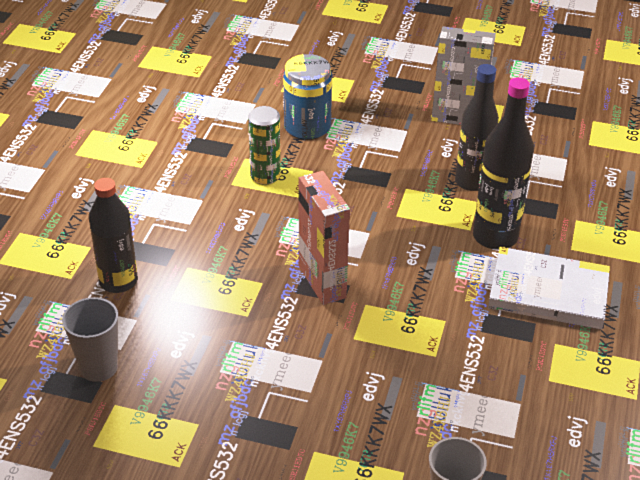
The estimated depth of the bottle seen at <112, 239> from the camera is 1.71 metres.
A string stretched from point <490, 84> to the can seen at <264, 144> would measure 0.39 metres.
Point <587, 380> has a depth from the camera of 1.66 metres.
The cup seen at <93, 349> appears at a camera distance of 1.59 metres.
Relative to the camera, the can seen at <264, 144> sits at a depth of 1.92 metres.
